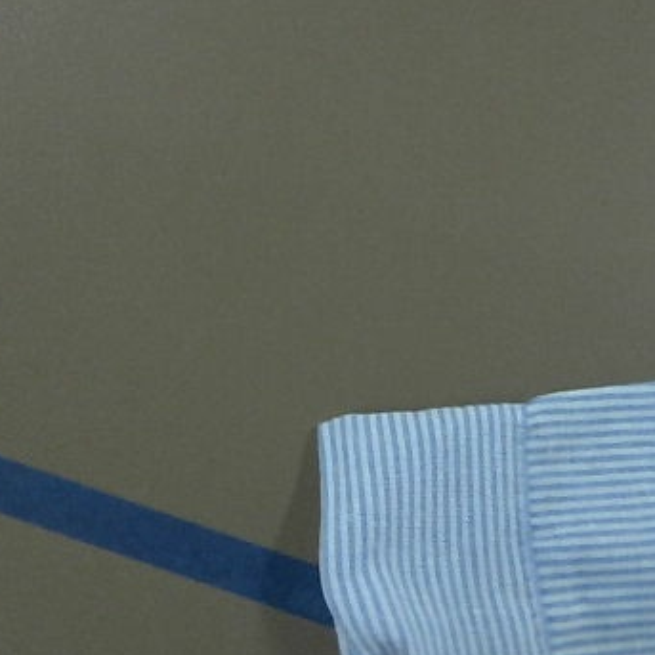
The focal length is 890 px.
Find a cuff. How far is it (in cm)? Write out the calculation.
Location: (426, 539)
Opposite edges: (322, 576), (521, 554)
Apparent span = √((521 − 322)² + (576 − 554)²) = 200 px
Physical span ≈ 3.9 cm
Depth = focal length × physical span ÷ apparent span = 890 × 3.9 ÷ 200 = 17.4 cm
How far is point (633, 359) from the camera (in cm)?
19.6
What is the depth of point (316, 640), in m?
0.173
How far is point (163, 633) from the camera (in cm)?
17.1
